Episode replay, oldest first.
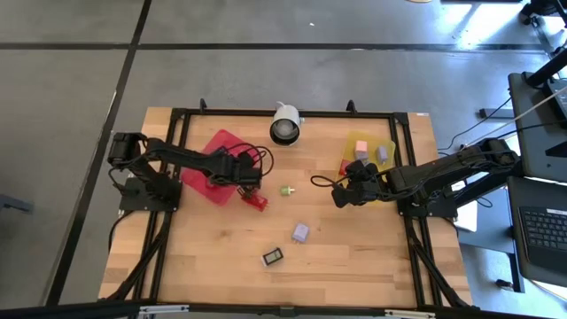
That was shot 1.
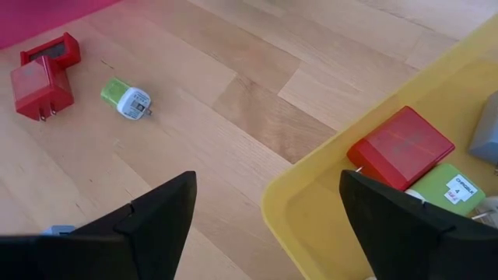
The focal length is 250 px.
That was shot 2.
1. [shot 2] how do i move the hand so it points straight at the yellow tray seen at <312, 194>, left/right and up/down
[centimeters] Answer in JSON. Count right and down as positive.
{"right_cm": 4.2, "down_cm": 5.9}
